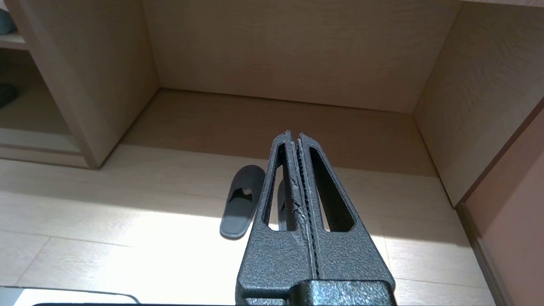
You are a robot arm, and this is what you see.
Please report the distance between the lens and the slippers at (x=240, y=201).
A: 1.589 meters B: 5.244 meters C: 2.887 meters D: 0.875 meters
D
Where along the depth axis is point (x=54, y=267), counting from the camera?
A: 1.305 meters B: 0.720 meters C: 0.397 meters
B
Guess how far point (x=424, y=243) is from the lens.
A: 0.813 meters B: 0.251 meters C: 0.452 meters
A
From this vantage point, how far off is point (x=534, y=177)?
A: 1.402 meters B: 0.647 meters
B
Depth reading at point (x=92, y=10)?
A: 0.829 meters B: 0.422 meters C: 1.629 meters
A
